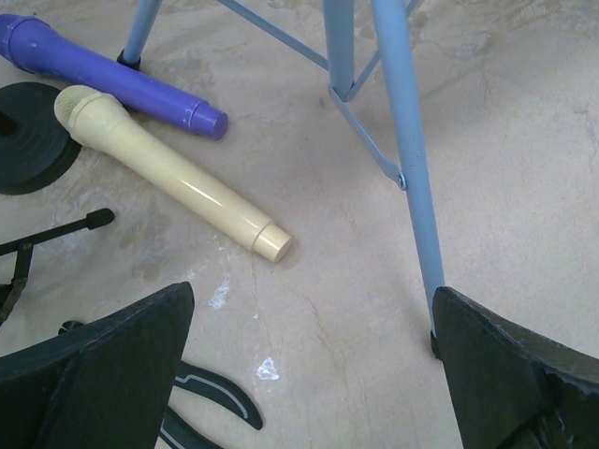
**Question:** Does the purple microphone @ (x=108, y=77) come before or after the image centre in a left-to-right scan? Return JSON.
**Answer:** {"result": "before"}

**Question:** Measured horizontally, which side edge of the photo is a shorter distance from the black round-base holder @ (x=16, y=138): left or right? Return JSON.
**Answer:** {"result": "left"}

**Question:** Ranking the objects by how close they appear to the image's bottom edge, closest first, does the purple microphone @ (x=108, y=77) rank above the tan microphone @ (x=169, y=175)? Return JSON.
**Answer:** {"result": "no"}

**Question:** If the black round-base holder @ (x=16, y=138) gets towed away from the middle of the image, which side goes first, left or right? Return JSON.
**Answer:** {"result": "left"}

